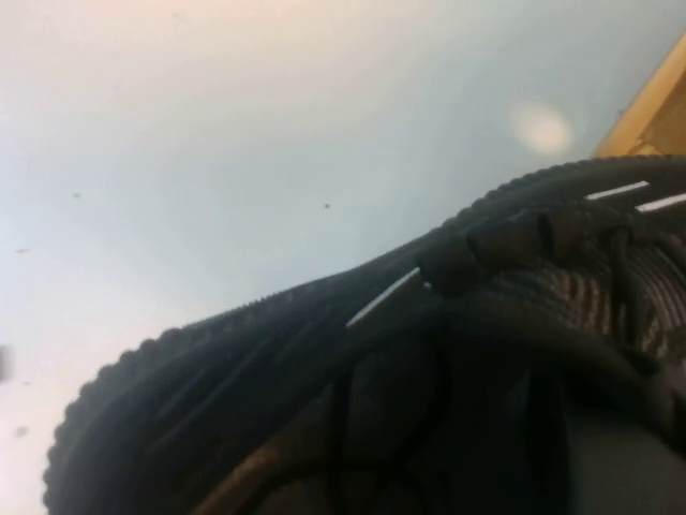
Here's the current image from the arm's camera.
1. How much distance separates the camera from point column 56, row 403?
0.407 metres, roughly.
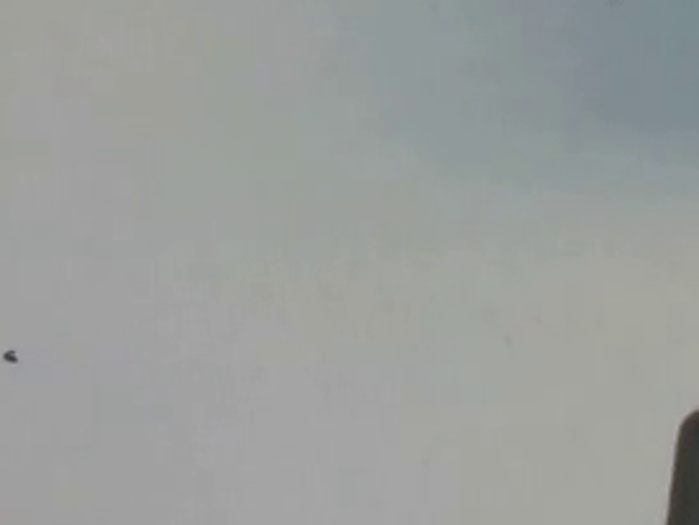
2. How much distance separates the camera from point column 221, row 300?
0.279 metres, roughly.
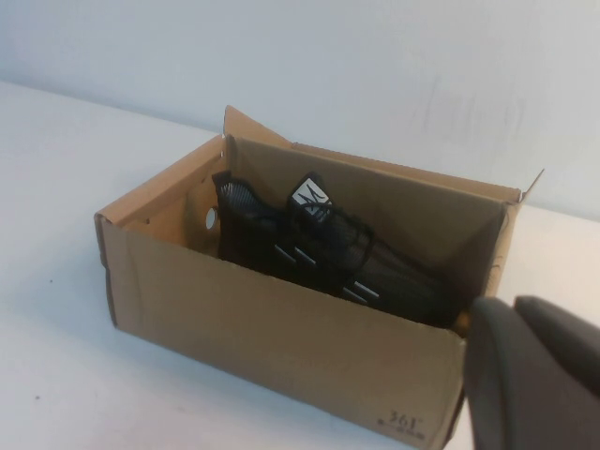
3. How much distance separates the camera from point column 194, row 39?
0.888 metres, roughly.
